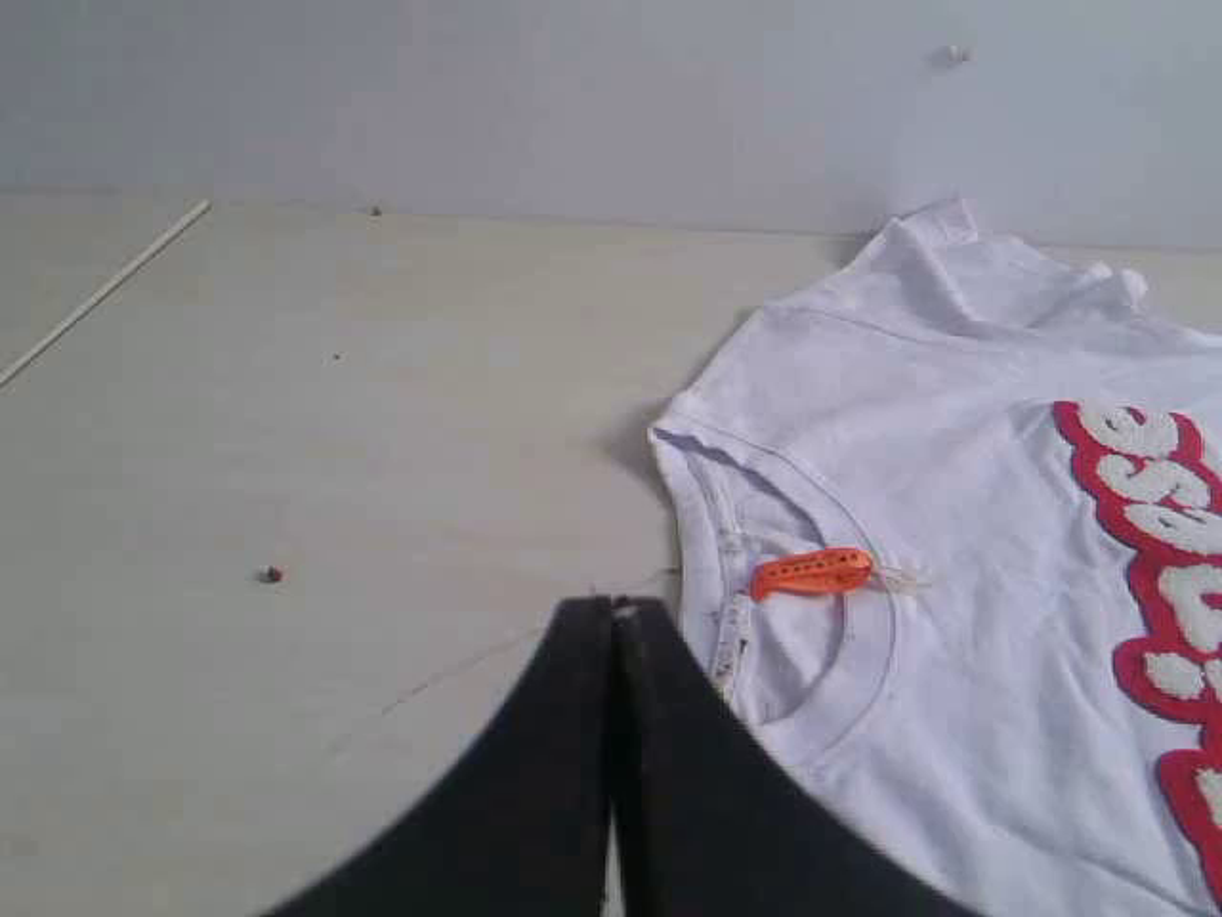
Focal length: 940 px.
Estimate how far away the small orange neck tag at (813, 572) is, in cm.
38.4
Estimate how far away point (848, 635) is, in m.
0.354
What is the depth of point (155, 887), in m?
0.274
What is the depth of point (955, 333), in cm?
55.5
